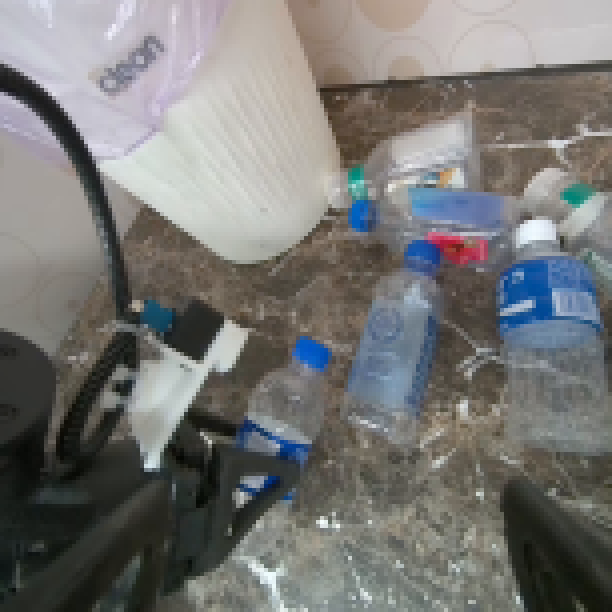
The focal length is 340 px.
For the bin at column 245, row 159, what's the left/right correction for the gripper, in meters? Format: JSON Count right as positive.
{"right_m": -0.079}
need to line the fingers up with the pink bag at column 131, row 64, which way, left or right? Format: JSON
{"answer": "left"}
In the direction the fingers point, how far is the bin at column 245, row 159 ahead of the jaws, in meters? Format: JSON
{"answer_m": 0.270}
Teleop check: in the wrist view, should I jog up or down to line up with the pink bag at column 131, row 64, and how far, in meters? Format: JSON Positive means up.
{"up_m": 0.116}
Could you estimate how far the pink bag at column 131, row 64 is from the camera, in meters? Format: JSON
{"answer_m": 0.221}
